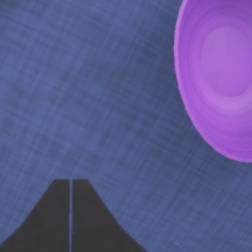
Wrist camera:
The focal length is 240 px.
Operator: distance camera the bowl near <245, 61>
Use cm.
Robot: Close to 23.7cm.
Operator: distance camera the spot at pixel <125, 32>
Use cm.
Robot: Close to 21.3cm.
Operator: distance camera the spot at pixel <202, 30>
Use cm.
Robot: Close to 22.0cm.
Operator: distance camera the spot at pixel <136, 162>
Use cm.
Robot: Close to 24.0cm.
